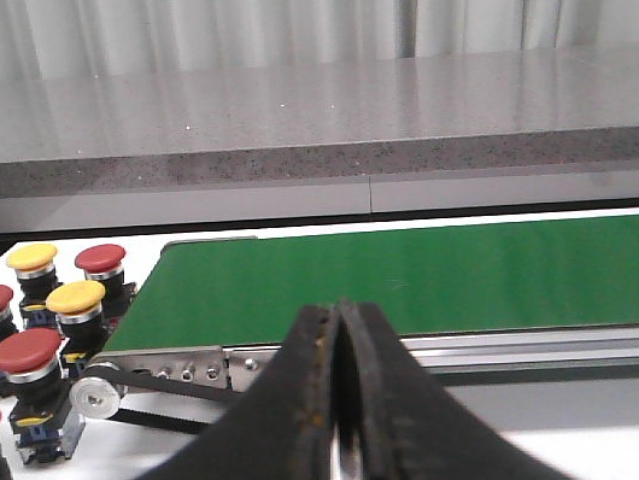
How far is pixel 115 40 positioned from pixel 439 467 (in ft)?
3.683

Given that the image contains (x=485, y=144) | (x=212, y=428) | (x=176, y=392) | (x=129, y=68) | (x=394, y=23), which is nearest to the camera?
(x=212, y=428)

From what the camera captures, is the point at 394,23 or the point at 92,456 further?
the point at 394,23

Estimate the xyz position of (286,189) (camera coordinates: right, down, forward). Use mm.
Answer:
(-38, -57, 676)

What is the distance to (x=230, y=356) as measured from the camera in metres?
0.353

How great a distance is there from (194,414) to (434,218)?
0.408 metres

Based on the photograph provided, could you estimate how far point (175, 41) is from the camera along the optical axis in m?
1.044

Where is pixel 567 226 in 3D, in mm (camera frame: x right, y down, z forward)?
(196, -11, 465)

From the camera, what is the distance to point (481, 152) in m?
0.637

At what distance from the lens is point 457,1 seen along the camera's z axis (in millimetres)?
986

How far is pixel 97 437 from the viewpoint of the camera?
39.8cm

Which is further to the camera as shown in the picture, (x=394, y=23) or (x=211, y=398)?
(x=394, y=23)

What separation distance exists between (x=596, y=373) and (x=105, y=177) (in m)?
0.533

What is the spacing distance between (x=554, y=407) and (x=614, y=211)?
0.346m

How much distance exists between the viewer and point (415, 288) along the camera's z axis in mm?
398

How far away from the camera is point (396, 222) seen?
0.676m

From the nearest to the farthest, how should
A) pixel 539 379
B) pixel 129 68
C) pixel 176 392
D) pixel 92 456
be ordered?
1. pixel 176 392
2. pixel 92 456
3. pixel 539 379
4. pixel 129 68

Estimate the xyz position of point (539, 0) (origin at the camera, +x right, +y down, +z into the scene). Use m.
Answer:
(0.378, -0.411, 0.993)

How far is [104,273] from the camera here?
18.61 inches

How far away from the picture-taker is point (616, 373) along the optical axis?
40.9 centimetres

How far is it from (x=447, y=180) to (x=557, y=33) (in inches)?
21.77

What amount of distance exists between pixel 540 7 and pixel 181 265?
2.757 ft

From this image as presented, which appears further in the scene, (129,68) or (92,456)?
(129,68)
